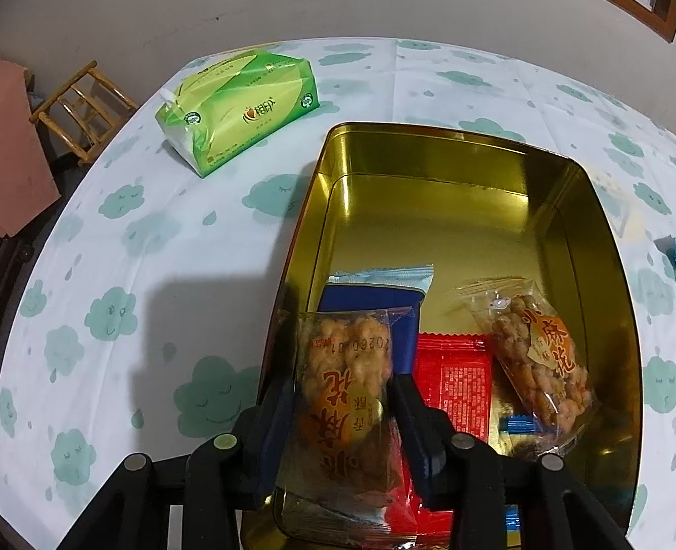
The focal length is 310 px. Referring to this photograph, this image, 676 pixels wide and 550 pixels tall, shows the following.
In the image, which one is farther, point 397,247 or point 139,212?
point 139,212

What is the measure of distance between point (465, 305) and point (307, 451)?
0.112 metres

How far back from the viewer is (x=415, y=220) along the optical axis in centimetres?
20.1

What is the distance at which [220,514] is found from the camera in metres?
0.047

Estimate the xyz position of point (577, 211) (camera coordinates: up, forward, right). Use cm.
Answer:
(4.8, 16.5, 16.3)

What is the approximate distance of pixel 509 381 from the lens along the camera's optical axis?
0.143 metres

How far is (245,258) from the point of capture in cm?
20.0

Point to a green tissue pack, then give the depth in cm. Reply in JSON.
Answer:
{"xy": [238, 106], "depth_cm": 22.6}

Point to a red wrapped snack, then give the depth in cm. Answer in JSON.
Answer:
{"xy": [453, 379], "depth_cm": 13.7}

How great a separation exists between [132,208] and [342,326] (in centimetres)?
24.7

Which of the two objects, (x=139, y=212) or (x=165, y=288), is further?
(x=139, y=212)

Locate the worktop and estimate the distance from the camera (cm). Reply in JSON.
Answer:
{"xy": [142, 263], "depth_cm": 21.0}

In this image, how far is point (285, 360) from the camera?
0.422 ft

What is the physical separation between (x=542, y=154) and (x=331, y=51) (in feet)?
1.128

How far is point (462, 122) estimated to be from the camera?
256 millimetres

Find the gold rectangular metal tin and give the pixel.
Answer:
(613, 273)

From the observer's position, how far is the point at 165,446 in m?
0.144

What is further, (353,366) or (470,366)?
(470,366)

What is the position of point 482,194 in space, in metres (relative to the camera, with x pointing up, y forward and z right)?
(0.061, 0.205, 0.104)

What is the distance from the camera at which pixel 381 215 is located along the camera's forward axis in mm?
205

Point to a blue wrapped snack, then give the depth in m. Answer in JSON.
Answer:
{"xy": [375, 301], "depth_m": 0.146}

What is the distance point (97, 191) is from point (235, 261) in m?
0.242
